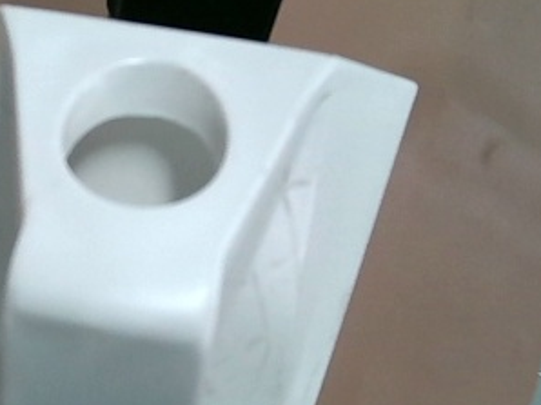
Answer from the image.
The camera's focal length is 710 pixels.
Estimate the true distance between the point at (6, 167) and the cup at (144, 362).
32 mm
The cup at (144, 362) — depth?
86 mm
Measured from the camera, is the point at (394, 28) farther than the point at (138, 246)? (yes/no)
yes
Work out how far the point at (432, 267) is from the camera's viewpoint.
712 mm
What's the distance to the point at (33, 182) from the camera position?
87 mm
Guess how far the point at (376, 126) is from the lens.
115 mm
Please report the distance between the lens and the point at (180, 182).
99 mm
